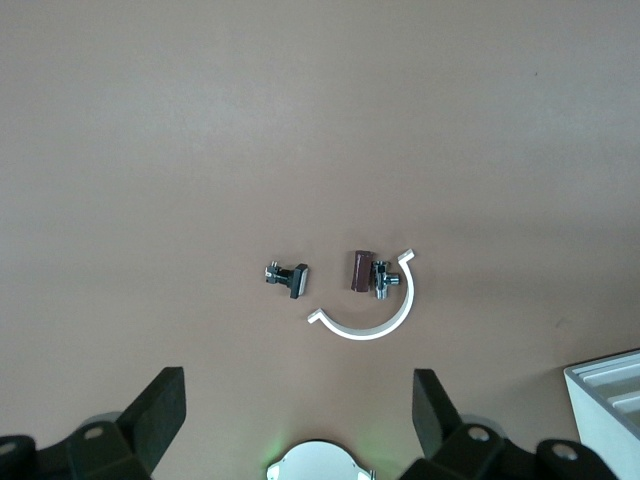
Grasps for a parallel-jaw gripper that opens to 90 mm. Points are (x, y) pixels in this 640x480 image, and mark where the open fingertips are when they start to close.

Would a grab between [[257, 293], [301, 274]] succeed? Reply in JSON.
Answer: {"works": false, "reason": "finger_hits_object"}

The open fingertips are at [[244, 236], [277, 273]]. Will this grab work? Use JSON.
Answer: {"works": false, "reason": "finger_hits_object"}

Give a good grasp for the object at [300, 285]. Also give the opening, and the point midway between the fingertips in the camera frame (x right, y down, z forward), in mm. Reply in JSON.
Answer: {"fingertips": [[285, 299], [300, 255]], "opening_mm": 79, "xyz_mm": [-49, 54, 624]}

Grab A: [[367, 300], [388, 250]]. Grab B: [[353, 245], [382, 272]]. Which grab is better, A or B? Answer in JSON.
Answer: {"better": "A", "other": "finger_hits_object"}

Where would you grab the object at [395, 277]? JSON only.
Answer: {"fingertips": [[369, 297], [379, 247]]}

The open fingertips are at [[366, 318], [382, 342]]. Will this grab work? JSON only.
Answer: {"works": true}

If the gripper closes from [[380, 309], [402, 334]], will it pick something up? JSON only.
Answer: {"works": true}

